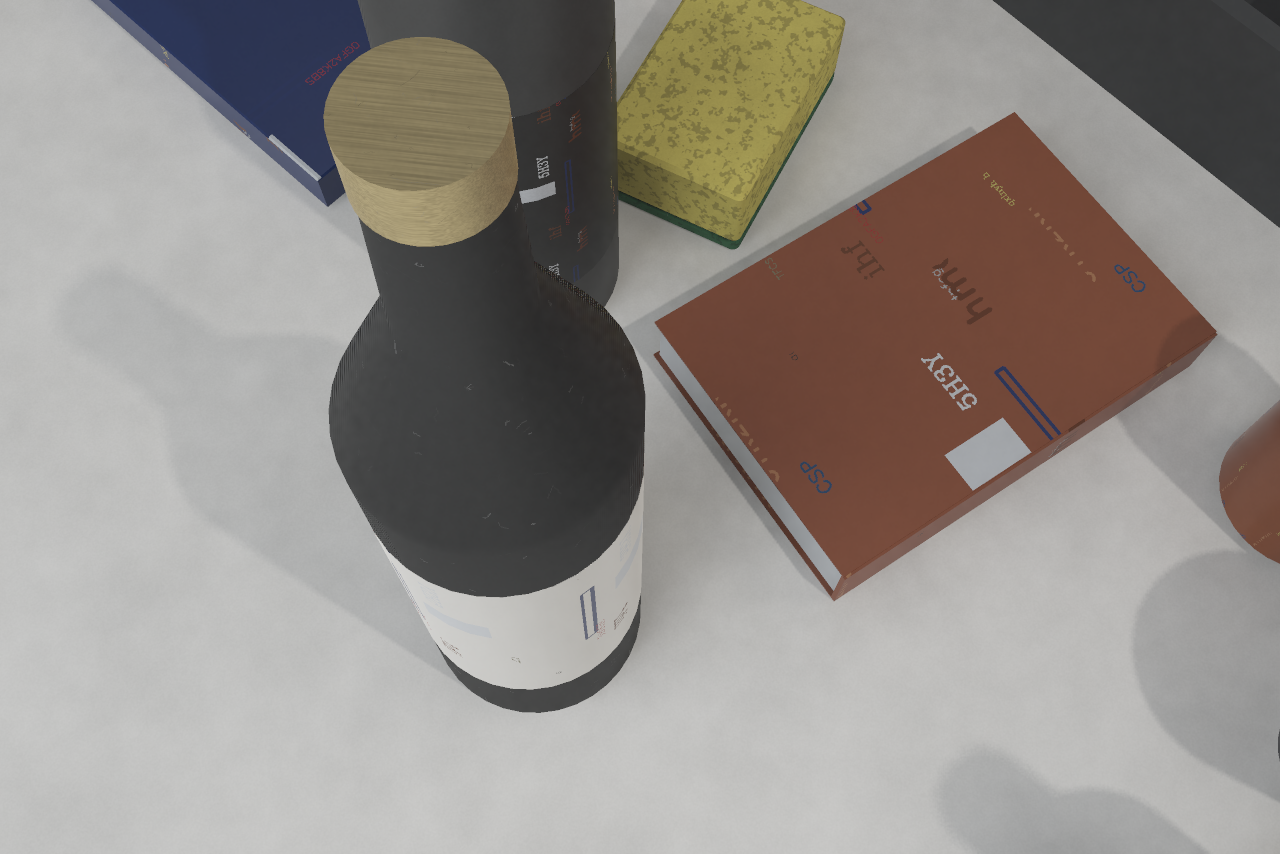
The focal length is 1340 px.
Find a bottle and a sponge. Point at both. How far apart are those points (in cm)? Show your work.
Bottle: pixel (483, 391), depth ≈ 27.3 cm
Sponge: pixel (722, 110), depth ≈ 53.3 cm
Offset across the image ≈ 13.5 cm
Depth offset = 53.3 - 27.3 = 26.0 cm
Distance = √(offset across the image² + depth offset²) = √(13.5² + 26.0²) = 29.3 cm
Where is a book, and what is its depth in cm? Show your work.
Location: (927, 350)
Edge pixels: (736, 466), (1112, 218)
Size in the image = √((1112 - 736)² + (466 - 218)²) = 450 px
True size ≈ 17.8 cm
Distance = focal length × true size / size in the image = 1340 × 17.8 / 450 = 53.0 cm
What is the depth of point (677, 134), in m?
0.528
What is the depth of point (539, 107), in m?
0.398
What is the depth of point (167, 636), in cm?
48.9
